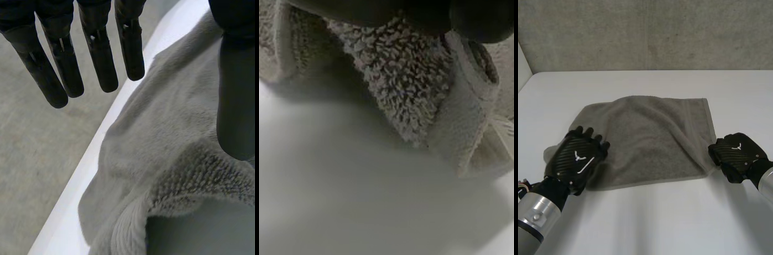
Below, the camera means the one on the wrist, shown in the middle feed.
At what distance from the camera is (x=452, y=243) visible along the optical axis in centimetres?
18.3

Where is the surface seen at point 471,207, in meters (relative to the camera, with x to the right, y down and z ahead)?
(0.034, 0.031, 0.195)

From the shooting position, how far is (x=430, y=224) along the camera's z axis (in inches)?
7.21

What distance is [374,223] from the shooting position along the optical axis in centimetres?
17.5

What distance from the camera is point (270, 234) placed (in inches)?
6.36

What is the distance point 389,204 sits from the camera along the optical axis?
18.2cm

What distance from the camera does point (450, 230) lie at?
186 millimetres

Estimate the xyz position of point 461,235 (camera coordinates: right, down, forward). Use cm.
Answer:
(2.8, 4.0, 18.6)

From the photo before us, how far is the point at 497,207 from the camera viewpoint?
202mm

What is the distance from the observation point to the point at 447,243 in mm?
182

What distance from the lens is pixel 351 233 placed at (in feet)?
0.56
